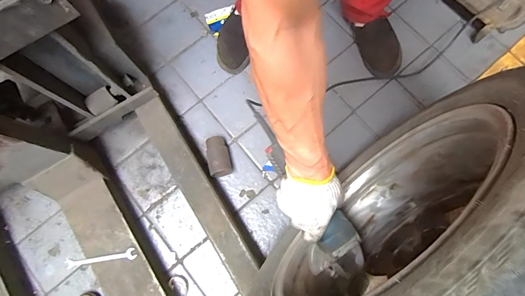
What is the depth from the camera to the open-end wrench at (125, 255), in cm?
73.3
